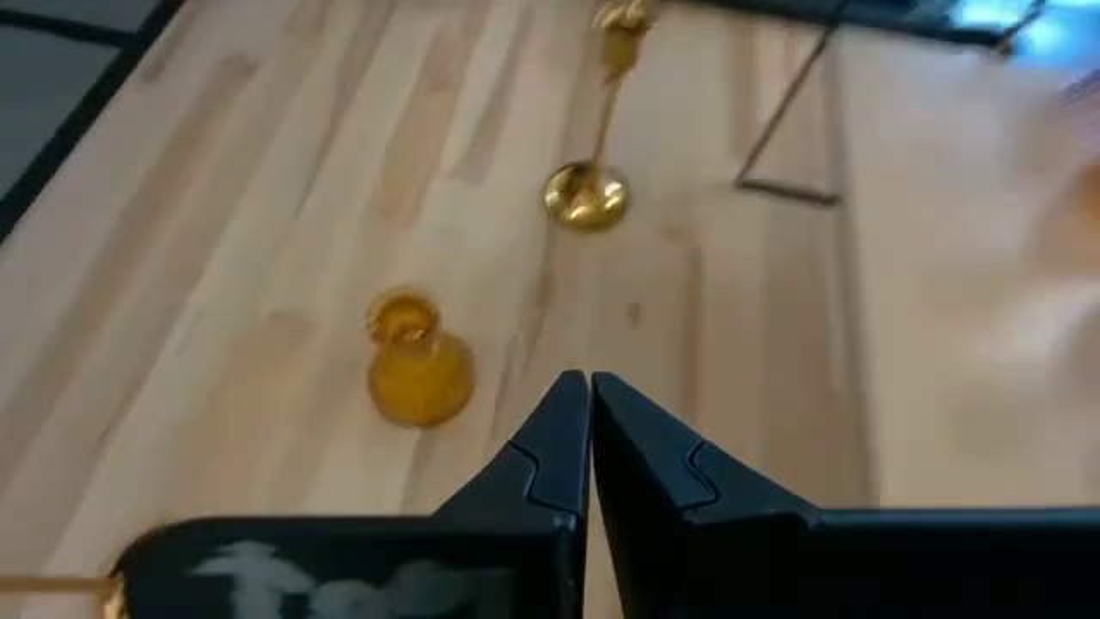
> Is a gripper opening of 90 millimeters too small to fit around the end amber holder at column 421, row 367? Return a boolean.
false
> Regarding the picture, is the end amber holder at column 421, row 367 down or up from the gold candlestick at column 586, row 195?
down
